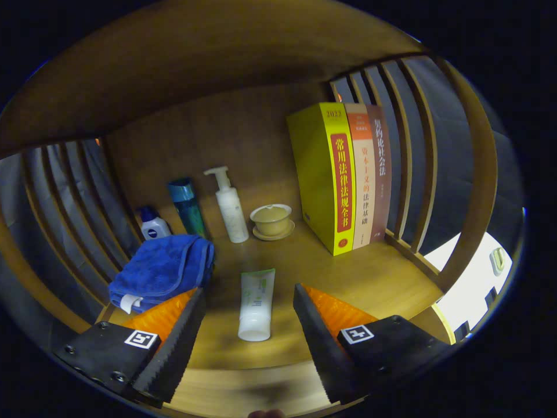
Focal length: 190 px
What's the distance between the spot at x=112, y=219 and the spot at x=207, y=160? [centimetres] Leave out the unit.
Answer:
31.7
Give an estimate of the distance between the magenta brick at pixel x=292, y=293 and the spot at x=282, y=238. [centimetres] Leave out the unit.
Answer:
Not in this picture
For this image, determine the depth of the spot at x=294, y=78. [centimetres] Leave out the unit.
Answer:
34.7
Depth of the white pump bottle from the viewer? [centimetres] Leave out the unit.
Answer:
45.1
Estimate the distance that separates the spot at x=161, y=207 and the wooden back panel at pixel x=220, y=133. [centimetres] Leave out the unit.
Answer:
29.1
